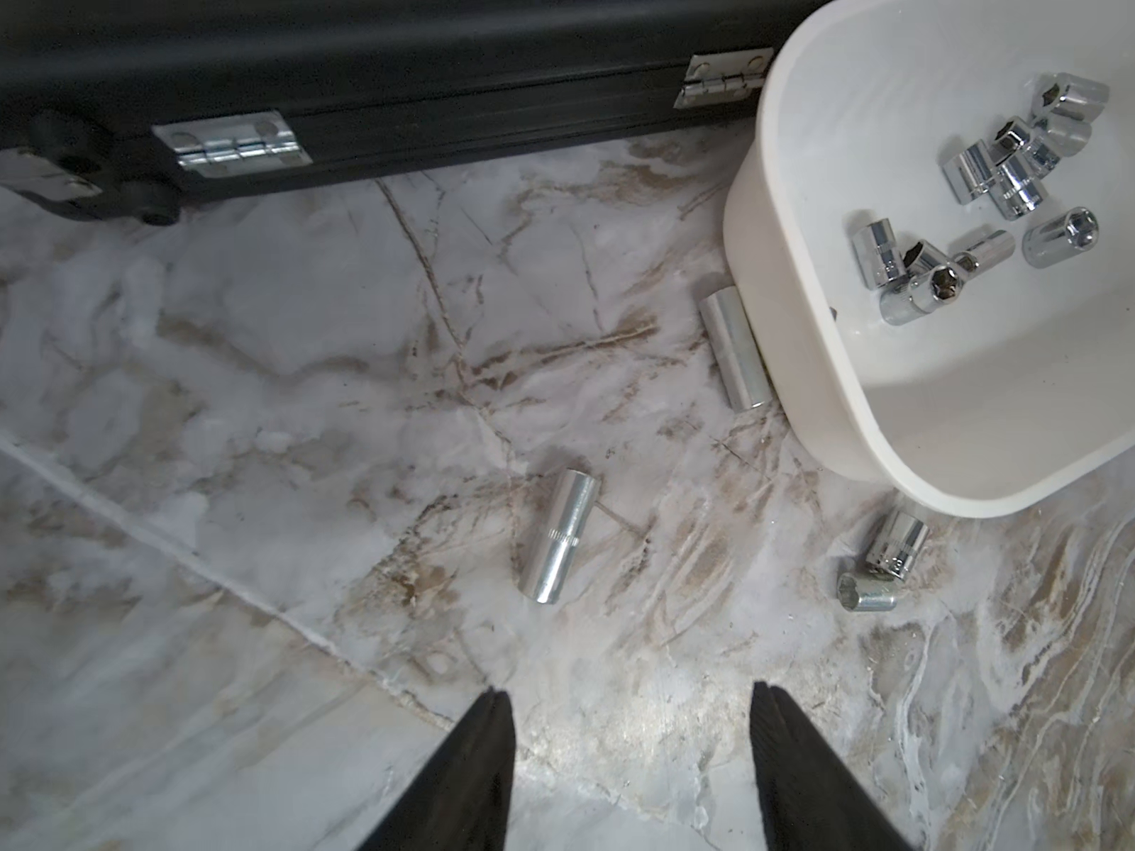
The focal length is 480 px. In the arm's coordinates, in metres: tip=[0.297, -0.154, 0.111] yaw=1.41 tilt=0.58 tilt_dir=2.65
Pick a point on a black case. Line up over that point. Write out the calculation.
Black case: at (418, 84)
Spot straight below the gripper: (582, 595)
Gap right in the image ≈ -0.055 m
Gap up in the image ≈ 0.154 m
Image right, in the arm's axes = (cos(yaw), sin(yaw)) = (cos(1.41), sin(1.41)) = (0.160, 0.987)
Image up, in the arm's axes = (-sin(yaw), cos(yaw)) = (-0.987, 0.160)
Move = gap right · image right + gap up · image up = -0.055 · (0.160, 0.987) + 0.154 · (-0.987, 0.160) = (-0.161, -0.030) m
Goal = tip + move = (0.297, -0.154) + (-0.161, -0.030) = (0.136, -0.184) m
Length of the move = √((-0.161)² + (-0.030)²) = 0.164 m
Lined up before the move (within 0.02 m)? 0.164 ≥ 0.02, so no
